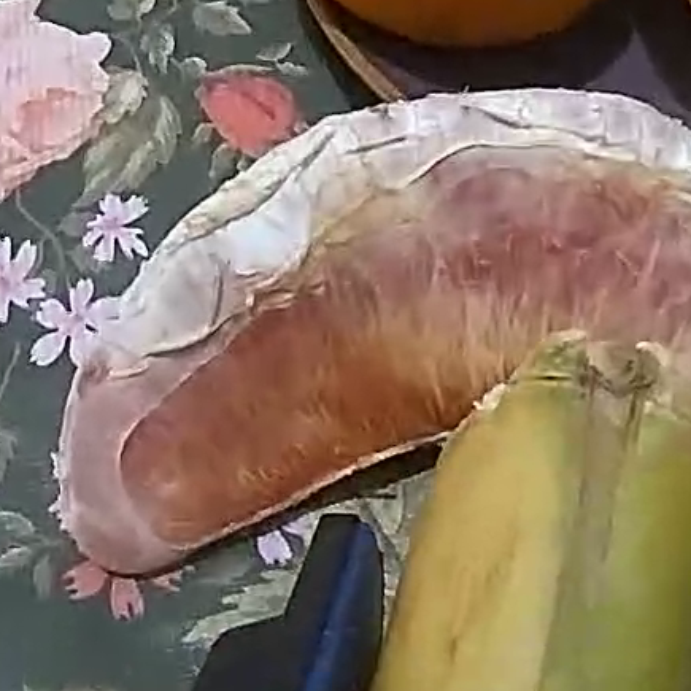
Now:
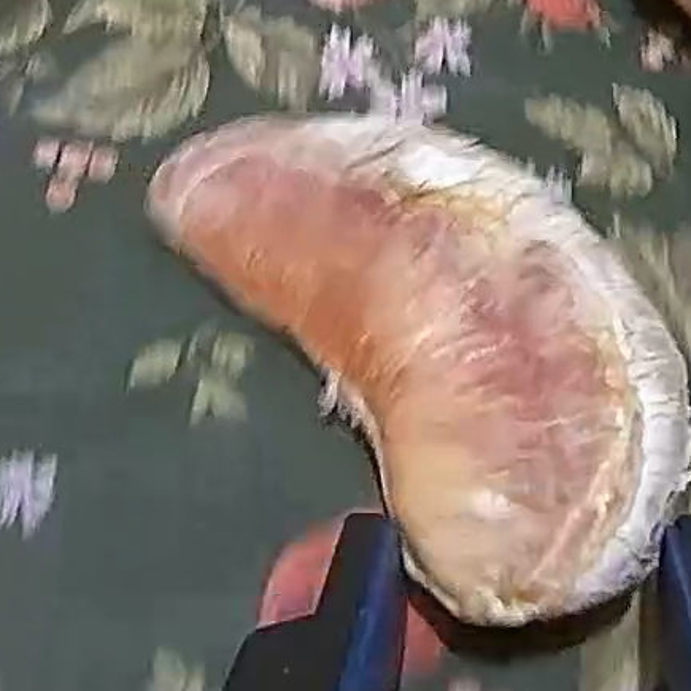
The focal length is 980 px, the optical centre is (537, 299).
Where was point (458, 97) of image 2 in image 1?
hidden
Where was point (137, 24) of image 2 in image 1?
out of view
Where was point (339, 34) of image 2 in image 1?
out of view
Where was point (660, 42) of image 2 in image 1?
hidden
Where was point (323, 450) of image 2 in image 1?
out of view
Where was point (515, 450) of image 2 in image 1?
out of view
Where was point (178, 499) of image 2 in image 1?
out of view
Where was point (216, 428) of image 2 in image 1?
out of view
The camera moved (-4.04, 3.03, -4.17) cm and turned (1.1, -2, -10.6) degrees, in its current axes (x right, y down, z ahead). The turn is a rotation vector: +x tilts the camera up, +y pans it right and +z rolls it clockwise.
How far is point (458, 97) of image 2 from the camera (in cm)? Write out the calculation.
Match in image 1: hidden, so can't triangulate
Estimated depth ≈ 18.3 cm
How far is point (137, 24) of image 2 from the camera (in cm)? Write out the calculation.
Match in image 1: out of view, so can't triangulate
Estimated depth ≈ 17.7 cm
